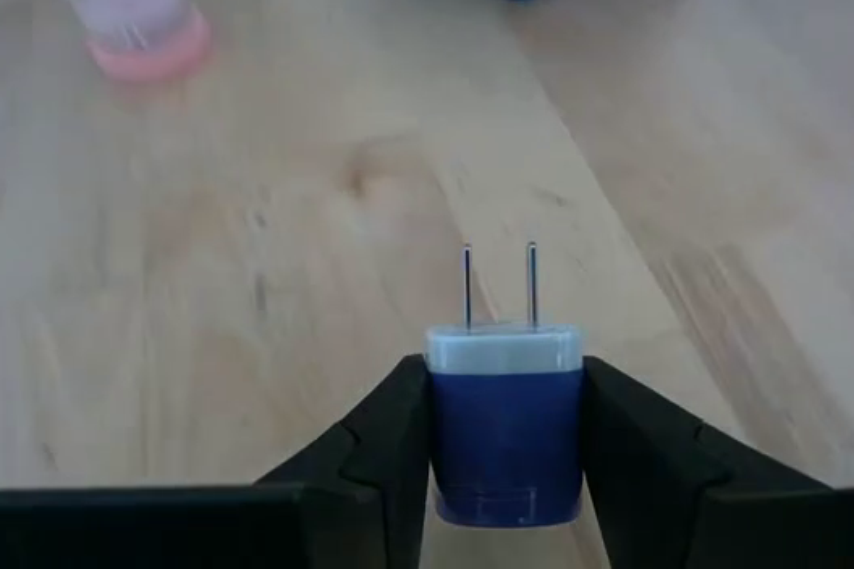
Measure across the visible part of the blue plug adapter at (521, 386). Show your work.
Actual size ≈ 2.6 cm
Edge pixels: (433, 393), (582, 382)
Size in pixels = sqrt((582 - 433)^2 + (393 - 382)^2) = 149 px
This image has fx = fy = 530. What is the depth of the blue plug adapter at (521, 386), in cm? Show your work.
Depth = focal length * actual size / size in pixels = 530 * 2.6 / 149 = 9.2 cm
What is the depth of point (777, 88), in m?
0.180
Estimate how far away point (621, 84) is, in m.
0.185
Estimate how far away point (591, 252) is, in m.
0.150
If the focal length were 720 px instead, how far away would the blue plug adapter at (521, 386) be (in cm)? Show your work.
Depth = focal length * actual size / size in pixels = 720 * 2.6 / 149 = 12.6 cm
